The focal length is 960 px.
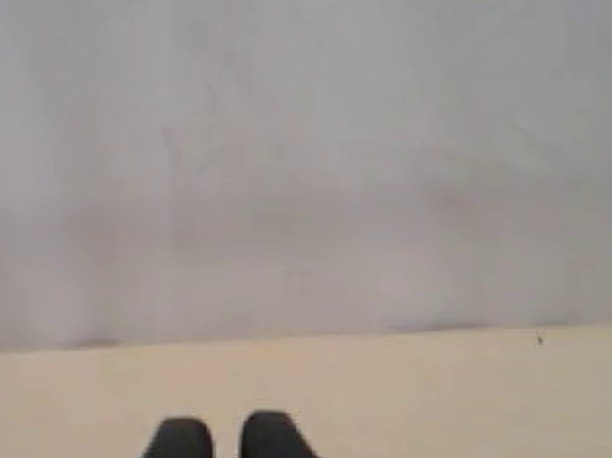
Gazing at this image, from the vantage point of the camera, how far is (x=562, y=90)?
2.163 ft

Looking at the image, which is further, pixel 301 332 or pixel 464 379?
pixel 301 332

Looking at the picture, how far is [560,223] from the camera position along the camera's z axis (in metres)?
0.695

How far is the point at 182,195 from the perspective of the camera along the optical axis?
0.689m

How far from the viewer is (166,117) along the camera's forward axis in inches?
26.18

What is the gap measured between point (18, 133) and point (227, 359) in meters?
0.223

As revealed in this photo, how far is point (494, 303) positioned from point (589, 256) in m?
0.072

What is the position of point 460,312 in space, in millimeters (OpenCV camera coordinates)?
(112, 62, 723)

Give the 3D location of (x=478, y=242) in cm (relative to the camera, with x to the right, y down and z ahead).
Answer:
(12.1, 1.0, 70.1)

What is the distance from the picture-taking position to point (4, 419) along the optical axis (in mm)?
628

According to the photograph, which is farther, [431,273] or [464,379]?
[431,273]

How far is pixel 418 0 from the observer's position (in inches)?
25.01

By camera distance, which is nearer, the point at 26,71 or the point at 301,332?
the point at 26,71

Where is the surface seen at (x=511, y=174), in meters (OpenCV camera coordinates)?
(0.139, -0.037, 0.681)

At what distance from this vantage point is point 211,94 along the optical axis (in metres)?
0.659

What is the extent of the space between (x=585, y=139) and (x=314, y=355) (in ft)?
0.771

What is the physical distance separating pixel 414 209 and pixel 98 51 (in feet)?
0.806

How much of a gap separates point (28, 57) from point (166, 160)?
11.9cm

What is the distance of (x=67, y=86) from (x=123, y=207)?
9.6 cm

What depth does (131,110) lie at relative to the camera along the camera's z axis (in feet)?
2.175

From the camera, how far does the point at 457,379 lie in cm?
65.3
